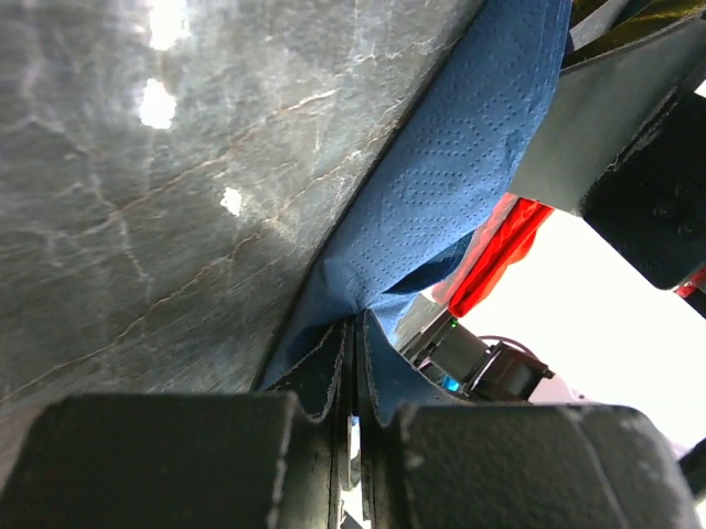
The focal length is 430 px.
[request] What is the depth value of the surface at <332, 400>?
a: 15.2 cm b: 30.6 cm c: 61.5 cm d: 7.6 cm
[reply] d
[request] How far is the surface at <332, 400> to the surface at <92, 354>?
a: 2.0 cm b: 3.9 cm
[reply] b
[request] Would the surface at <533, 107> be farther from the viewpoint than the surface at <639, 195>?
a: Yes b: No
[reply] b
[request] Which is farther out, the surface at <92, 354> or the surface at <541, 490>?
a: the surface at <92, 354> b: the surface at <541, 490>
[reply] a
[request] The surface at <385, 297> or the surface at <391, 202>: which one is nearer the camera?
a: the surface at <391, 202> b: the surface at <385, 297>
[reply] a
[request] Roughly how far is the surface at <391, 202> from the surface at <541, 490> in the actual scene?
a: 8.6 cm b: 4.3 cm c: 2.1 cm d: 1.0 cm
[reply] a
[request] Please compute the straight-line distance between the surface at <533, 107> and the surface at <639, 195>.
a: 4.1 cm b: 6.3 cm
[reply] b
